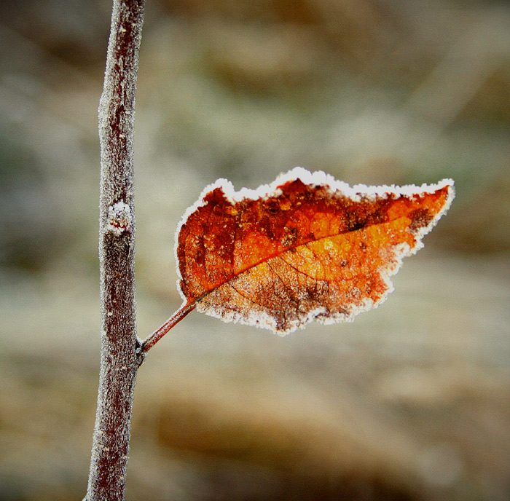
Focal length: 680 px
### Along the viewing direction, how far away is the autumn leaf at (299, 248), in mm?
114 mm

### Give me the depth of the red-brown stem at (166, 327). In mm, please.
110 mm

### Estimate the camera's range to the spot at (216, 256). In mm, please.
115 mm

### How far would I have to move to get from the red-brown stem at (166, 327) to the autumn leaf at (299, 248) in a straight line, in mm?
26 mm

